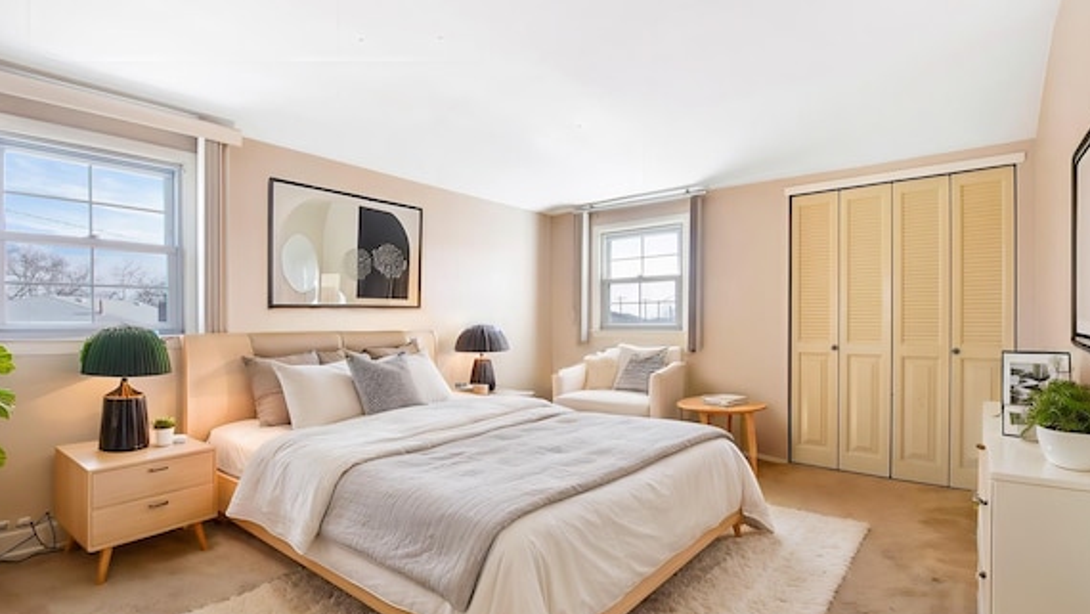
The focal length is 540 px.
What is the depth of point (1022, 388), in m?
2.078
